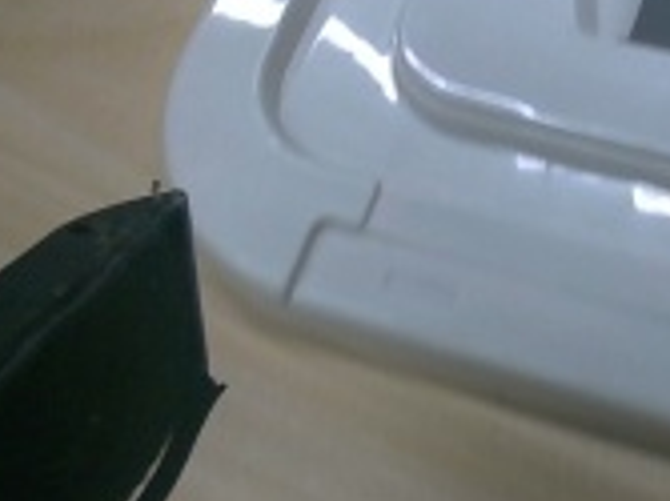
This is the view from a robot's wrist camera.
**Question:** Are the camera and pixel x=443, y=374 separated by more than 34 cm?
A) Yes
B) No
**Answer:** B

**Question:** For this photo, is pixel x=102, y=34 or pixel x=471, y=430 closer to the camera?
A) pixel x=102, y=34
B) pixel x=471, y=430
**Answer:** B

**Question:** How far back from the lens is pixel x=499, y=70?
A) 4.3 cm
B) 7.9 cm
C) 2.3 cm
D) 14.5 cm
**Answer:** D

